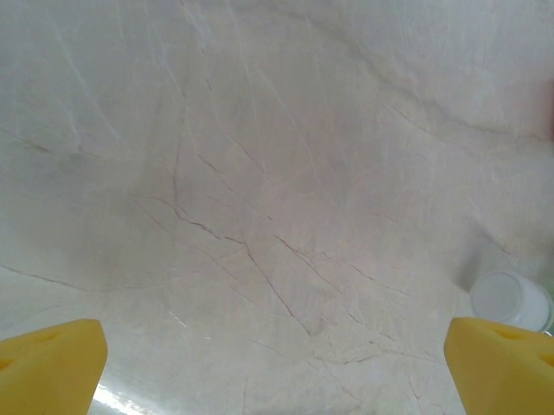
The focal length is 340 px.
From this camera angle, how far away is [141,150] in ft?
0.485

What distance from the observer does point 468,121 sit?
20.5 cm

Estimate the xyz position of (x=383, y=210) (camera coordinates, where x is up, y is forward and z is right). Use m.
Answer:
(-0.001, 0.187, 0.062)

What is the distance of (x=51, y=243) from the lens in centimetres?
13.8

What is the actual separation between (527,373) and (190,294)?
0.125 meters

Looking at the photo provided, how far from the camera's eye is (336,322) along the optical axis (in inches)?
7.07

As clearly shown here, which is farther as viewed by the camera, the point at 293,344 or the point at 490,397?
the point at 293,344

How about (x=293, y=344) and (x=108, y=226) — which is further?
(x=293, y=344)

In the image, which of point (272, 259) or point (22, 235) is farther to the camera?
point (272, 259)

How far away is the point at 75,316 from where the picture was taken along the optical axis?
141 millimetres

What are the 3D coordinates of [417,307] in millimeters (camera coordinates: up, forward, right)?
(-57, 196, 84)

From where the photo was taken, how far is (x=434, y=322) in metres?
0.200

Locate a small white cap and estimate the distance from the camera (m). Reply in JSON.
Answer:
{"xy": [511, 298], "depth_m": 0.170}

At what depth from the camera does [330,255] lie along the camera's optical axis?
178 mm

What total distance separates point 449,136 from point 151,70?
16.8cm

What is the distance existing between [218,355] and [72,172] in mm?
104

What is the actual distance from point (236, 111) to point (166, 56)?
0.126 ft

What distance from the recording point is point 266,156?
16.6 cm
